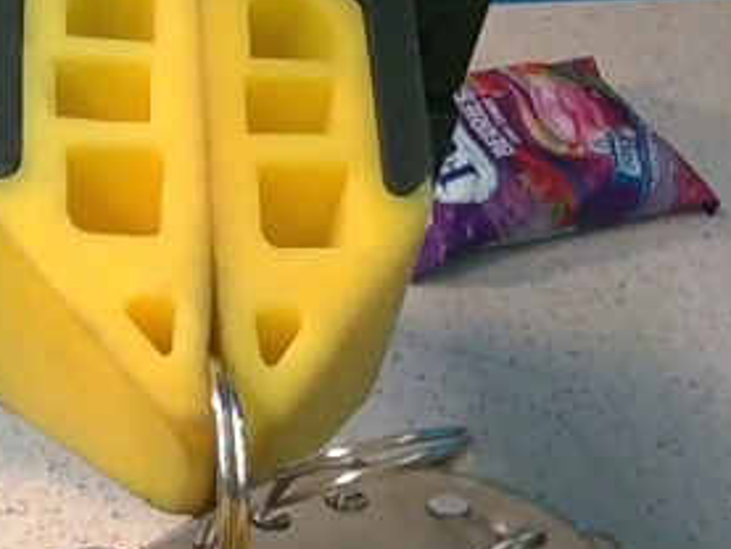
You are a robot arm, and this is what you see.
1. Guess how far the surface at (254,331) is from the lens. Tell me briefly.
Looks like 103mm.
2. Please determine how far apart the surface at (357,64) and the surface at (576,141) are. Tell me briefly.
Estimated: 416mm.
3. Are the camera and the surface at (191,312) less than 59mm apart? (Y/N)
N
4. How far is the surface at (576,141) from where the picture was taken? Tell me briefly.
Roughly 520mm from the viewpoint.
